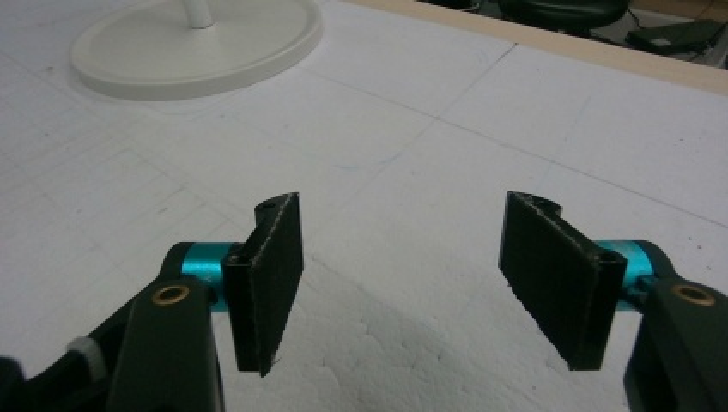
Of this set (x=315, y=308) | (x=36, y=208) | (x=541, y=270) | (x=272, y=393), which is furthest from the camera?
(x=36, y=208)

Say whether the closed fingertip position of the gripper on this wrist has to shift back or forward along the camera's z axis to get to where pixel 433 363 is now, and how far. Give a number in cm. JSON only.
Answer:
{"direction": "forward", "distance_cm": 1.9}

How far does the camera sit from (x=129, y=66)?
0.277 m

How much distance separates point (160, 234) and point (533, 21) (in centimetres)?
101.3

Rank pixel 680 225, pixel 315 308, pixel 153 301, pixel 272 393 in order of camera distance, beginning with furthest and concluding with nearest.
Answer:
1. pixel 680 225
2. pixel 315 308
3. pixel 272 393
4. pixel 153 301

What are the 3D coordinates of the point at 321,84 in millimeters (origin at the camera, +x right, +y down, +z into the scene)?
(-30, -86, 267)

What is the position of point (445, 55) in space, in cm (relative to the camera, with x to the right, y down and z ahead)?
(6.4, -11.7, 29.0)

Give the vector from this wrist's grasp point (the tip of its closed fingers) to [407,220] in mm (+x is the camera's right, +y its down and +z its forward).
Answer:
(12, 1, 64)

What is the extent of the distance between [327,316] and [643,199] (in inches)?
6.32

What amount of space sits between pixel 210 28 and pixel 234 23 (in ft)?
0.068

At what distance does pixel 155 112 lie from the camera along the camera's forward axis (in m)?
0.251

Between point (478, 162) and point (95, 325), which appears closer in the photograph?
point (95, 325)

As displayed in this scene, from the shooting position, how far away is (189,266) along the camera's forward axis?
7.5cm

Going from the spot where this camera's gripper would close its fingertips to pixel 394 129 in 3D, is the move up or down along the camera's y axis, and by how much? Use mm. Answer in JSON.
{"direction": "up", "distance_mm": 53}

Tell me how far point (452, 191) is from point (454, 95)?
0.093 m

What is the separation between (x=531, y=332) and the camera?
5.40 inches

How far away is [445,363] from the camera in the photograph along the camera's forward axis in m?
0.131

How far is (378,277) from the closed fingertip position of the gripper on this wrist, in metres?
0.050

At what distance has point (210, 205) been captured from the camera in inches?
7.44

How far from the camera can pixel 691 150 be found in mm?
203

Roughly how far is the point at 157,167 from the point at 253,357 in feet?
0.583

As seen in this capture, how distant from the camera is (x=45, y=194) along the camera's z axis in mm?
199

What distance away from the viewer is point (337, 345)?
137 mm

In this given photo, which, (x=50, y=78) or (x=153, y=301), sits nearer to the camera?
(x=153, y=301)

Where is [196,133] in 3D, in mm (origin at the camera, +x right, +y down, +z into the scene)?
(-104, -45, 232)

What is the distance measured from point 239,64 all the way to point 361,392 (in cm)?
23.8

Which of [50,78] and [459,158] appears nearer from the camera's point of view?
[459,158]
